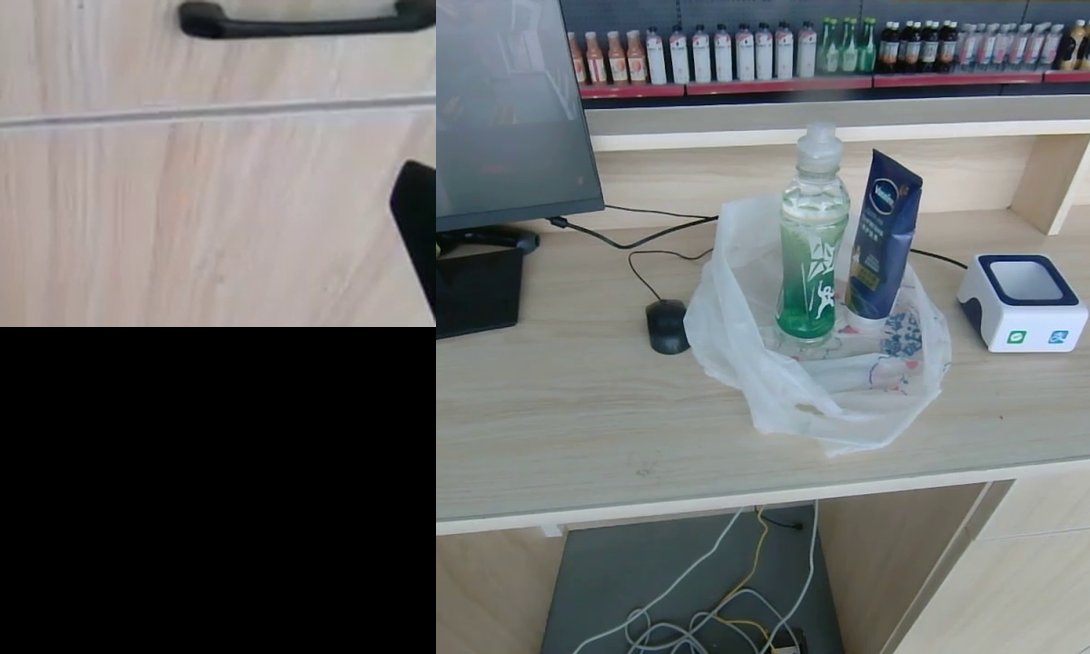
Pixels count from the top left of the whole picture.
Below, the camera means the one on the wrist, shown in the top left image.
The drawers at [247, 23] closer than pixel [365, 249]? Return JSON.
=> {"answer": true}
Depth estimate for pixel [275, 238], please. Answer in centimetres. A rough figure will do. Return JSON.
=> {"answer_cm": 56}
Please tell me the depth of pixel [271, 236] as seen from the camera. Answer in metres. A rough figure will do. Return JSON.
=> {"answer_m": 0.56}
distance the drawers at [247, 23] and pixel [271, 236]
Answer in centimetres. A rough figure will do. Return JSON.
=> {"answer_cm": 23}
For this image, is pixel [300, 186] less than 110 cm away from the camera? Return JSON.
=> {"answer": true}
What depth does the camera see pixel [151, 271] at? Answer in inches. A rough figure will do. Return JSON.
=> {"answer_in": 22}
